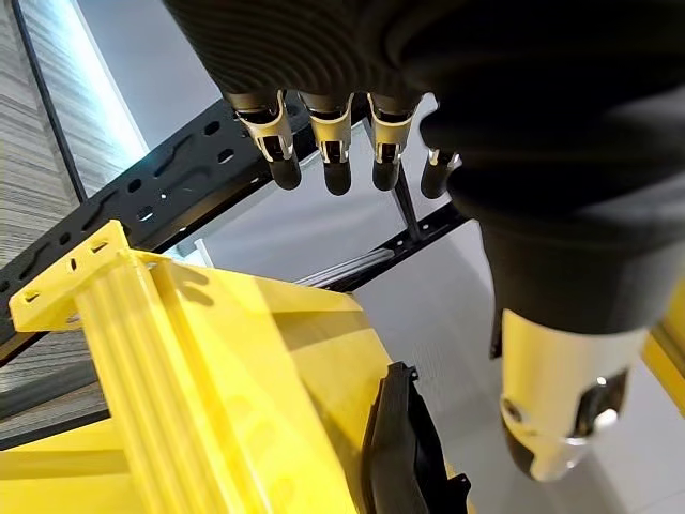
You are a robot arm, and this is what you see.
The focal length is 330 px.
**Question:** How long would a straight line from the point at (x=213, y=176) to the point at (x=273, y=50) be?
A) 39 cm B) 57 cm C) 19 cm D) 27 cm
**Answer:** C

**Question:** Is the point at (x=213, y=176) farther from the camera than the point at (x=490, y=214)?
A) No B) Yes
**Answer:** B

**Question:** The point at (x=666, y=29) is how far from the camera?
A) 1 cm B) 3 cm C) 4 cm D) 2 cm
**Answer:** C

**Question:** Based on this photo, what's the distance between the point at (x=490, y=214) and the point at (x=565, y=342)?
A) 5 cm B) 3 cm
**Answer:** B

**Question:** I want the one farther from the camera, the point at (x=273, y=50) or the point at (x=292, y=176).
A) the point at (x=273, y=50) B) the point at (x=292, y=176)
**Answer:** B

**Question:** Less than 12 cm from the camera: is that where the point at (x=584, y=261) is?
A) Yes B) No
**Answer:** A

